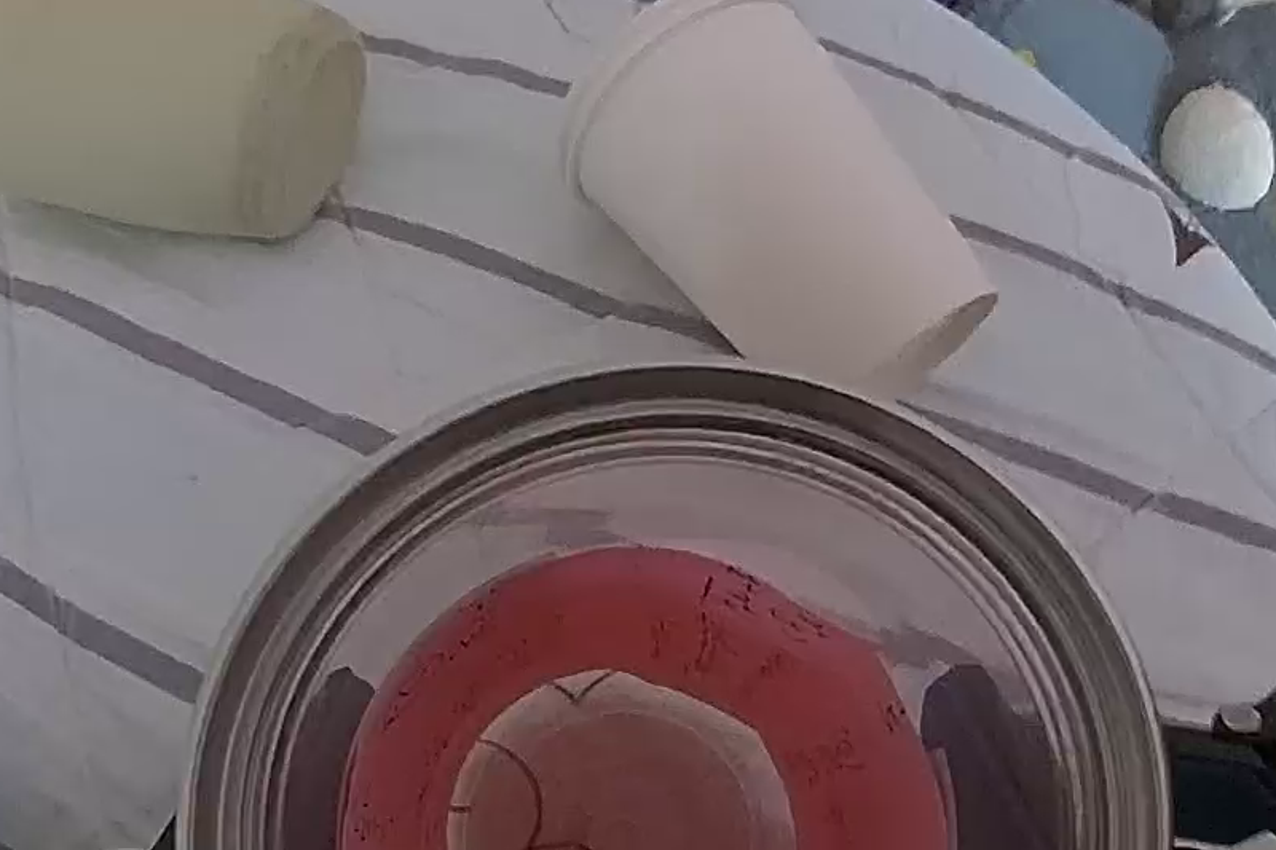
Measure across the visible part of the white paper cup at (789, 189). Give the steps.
Actual size ≈ 5.9 cm
Endpoints: (686, 293), (867, 112)
Apparent size = sqrt((867 - 686)^2 + (293 - 112)^2) = 256 px
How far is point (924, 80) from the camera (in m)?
0.31
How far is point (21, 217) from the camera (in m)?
0.24
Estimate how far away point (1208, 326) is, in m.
0.27
